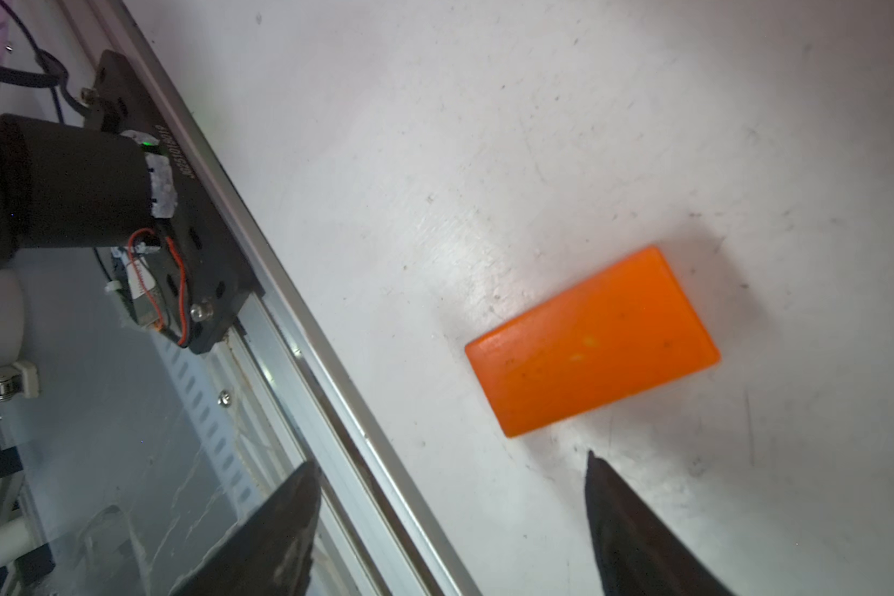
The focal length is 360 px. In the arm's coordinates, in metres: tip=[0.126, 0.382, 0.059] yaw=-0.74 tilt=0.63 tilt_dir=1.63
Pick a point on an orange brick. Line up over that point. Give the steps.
Orange brick: pixel (590, 342)
Going straight down, the gripper lands at: (498, 436)
Gap right in the image ≈ 0.028 m
Gap up in the image ≈ 0.032 m
Image right, in the arm's axes = (cos(yaw), sin(yaw)) = (cos(-0.74), sin(-0.74)) = (0.738, -0.674)
Image up, in the arm's axes = (-sin(yaw), cos(yaw)) = (0.674, 0.738)
Move = gap right · image right + gap up · image up = 0.028 · (0.738, -0.674) + 0.032 · (0.674, 0.738) = (0.042, 0.005) m
Goal = tip + move = (0.126, 0.382) + (0.042, 0.005) = (0.168, 0.387) m
Length of the move = √(0.042² + 0.005²) = 0.042 m
Lined up already (within 0.02 m)? 0.042 ≥ 0.02, so no
